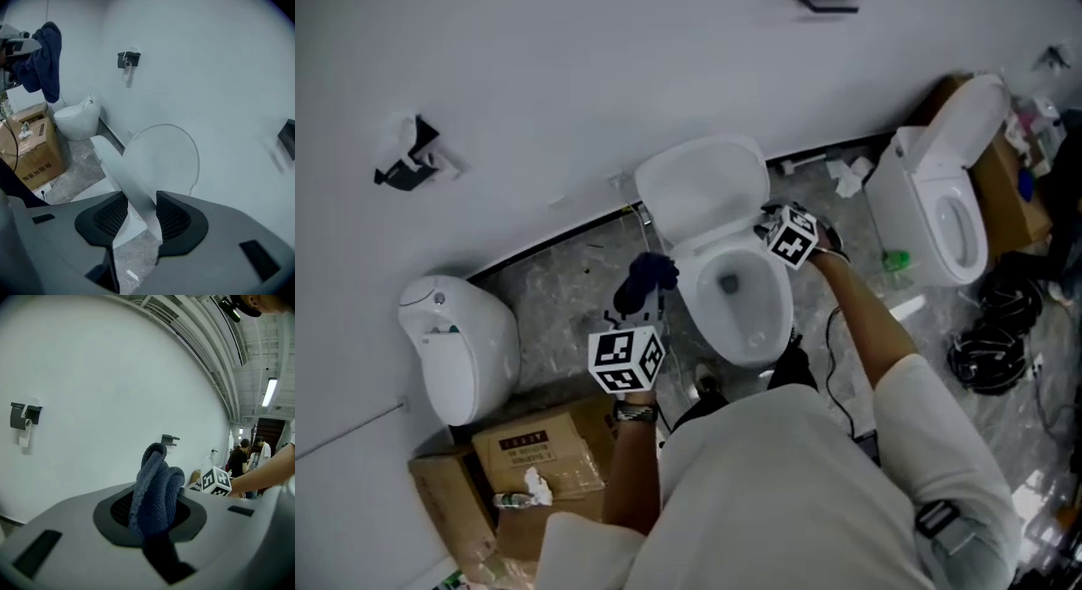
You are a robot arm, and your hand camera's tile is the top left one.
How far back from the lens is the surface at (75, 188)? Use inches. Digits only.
26.0
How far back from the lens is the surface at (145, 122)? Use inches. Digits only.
27.7
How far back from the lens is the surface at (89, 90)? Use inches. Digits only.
45.1
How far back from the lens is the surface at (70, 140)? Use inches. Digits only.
40.1
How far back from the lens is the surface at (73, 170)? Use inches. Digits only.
30.3
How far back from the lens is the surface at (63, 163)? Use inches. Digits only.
28.9
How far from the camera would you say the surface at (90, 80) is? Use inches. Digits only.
41.1
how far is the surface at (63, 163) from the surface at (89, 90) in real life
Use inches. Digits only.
48.2
